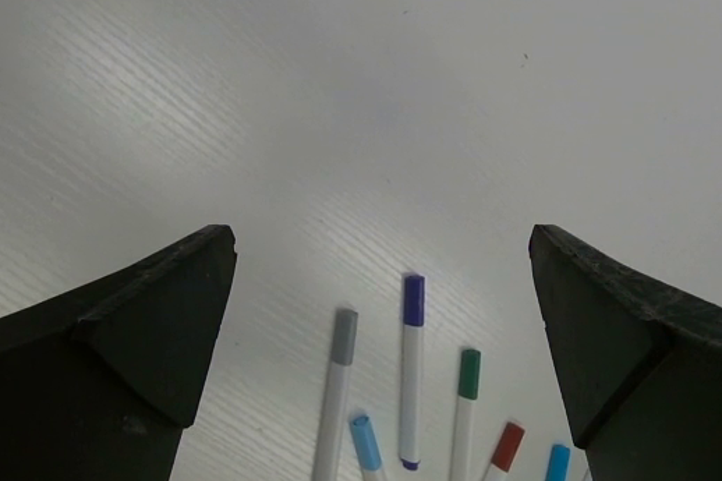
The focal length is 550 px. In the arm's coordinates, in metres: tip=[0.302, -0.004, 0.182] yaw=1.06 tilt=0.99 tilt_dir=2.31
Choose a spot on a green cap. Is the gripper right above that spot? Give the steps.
Green cap: at (469, 385)
Spot straight below the gripper: (259, 214)
Error right in the image ≈ 0.136 m
Error up in the image ≈ -0.116 m
Image right, in the arm's axes = (cos(yaw), sin(yaw)) = (cos(1.06), sin(1.06)) = (0.489, 0.872)
Image up, in the arm's axes = (-sin(yaw), cos(yaw)) = (-0.872, 0.489)
Move = error right × image right + error up × image up = 0.136 × (0.489, 0.872) + (-0.116) × (-0.872, 0.489) = (0.168, 0.062) m
Goal = tip + move = (0.302, -0.004) + (0.168, 0.062) = (0.470, 0.058) m
Length of the move = √(0.168² + 0.062²) = 0.179 m
Lined up (within 0.02 m)? 0.179 ≥ 0.02, so no
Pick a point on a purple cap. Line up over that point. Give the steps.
Purple cap: at (413, 315)
Spot straight below the gripper: (259, 214)
Error right in the image ≈ 0.094 m
Error up in the image ≈ -0.065 m
Image right, in the arm's axes = (cos(yaw), sin(yaw)) = (cos(1.06), sin(1.06)) = (0.489, 0.872)
Image up, in the arm's axes = (-sin(yaw), cos(yaw)) = (-0.872, 0.489)
Move = error right × image right + error up × image up = 0.094 × (0.489, 0.872) + (-0.065) × (-0.872, 0.489) = (0.103, 0.050) m
Goal = tip + move = (0.302, -0.004) + (0.103, 0.050) = (0.405, 0.046) m
Length of the move = √(0.103² + 0.050²) = 0.114 m
Lined up before moving (within 0.02 m)? 0.114 ≥ 0.02, so no
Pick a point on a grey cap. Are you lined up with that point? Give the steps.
Grey cap: at (347, 318)
Spot straight below the gripper: (259, 214)
Error right in the image ≈ 0.051 m
Error up in the image ≈ -0.063 m
Image right, in the arm's axes = (cos(yaw), sin(yaw)) = (cos(1.06), sin(1.06)) = (0.489, 0.872)
Image up, in the arm's axes = (-sin(yaw), cos(yaw)) = (-0.872, 0.489)
Move = error right × image right + error up × image up = 0.051 × (0.489, 0.872) + (-0.063) × (-0.872, 0.489) = (0.080, 0.014) m
Goal = tip + move = (0.302, -0.004) + (0.080, 0.014) = (0.382, 0.010) m
Length of the move = √(0.080² + 0.014²) = 0.081 m
Lined up (within 0.02 m)? 0.081 ≥ 0.02, so no
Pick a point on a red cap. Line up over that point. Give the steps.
Red cap: at (512, 437)
Spot straight below the gripper: (259, 214)
Error right in the image ≈ 0.171 m
Error up in the image ≈ -0.158 m
Image right, in the arm's axes = (cos(yaw), sin(yaw)) = (cos(1.06), sin(1.06)) = (0.489, 0.872)
Image up, in the arm's axes = (-sin(yaw), cos(yaw)) = (-0.872, 0.489)
Move = error right × image right + error up × image up = 0.171 × (0.489, 0.872) + (-0.158) × (-0.872, 0.489) = (0.221, 0.072) m
Goal = tip + move = (0.302, -0.004) + (0.221, 0.072) = (0.523, 0.068) m
Length of the move = √(0.221² + 0.072²) = 0.232 m
Lined up before moving (within 0.02 m)? 0.232 ≥ 0.02, so no
